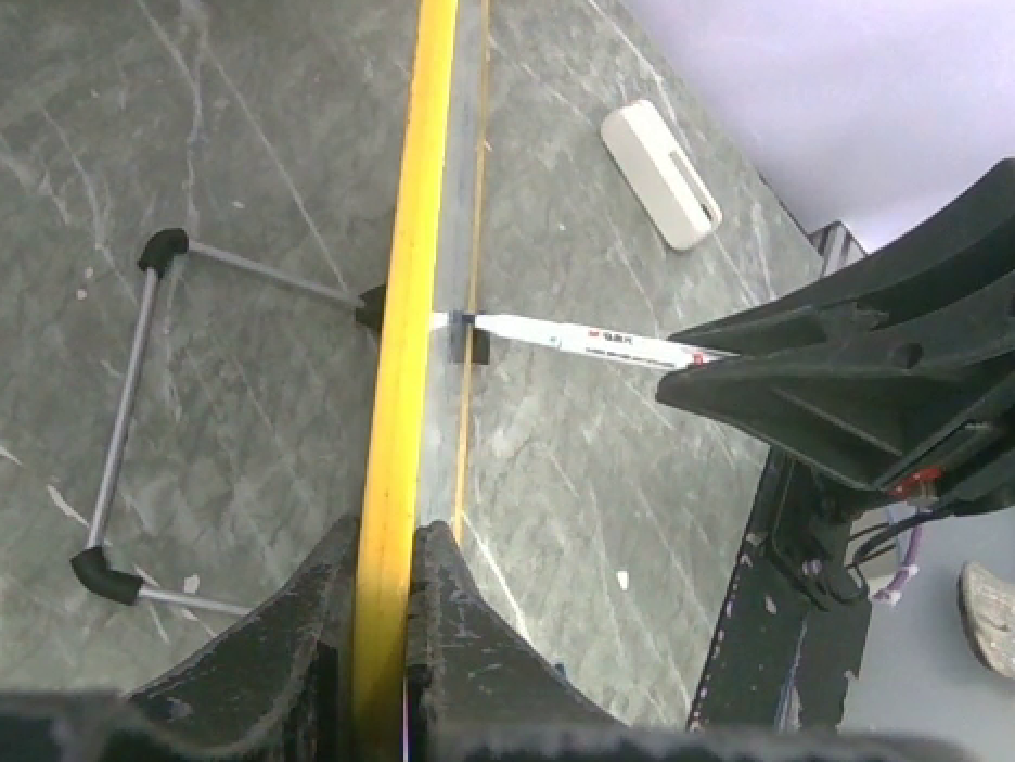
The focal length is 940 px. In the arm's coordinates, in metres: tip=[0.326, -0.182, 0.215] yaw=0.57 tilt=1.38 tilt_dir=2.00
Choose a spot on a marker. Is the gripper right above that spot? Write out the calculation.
Marker: pixel (590, 346)
Spot straight below the gripper: (35, 700)
Offset right in the image ≈ 0.121 m
Offset up in the image ≈ 0.109 m
Image right, in the arm's axes = (cos(yaw), sin(yaw)) = (cos(0.57), sin(0.57)) = (0.842, 0.540)
Image up, in the arm's axes = (-sin(yaw), cos(yaw)) = (-0.540, 0.842)
Move = offset right * image right + offset up * image up = 0.121 * (0.842, 0.540) + 0.109 * (-0.540, 0.842) = (0.043, 0.157) m
New position = tip + move = (0.326, -0.182) + (0.043, 0.157) = (0.369, -0.025) m
Distance to move = sqrt(0.043^2 + 0.157^2) = 0.163 m
Lined up (within 0.02 m)? 0.163 >= 0.02, so no
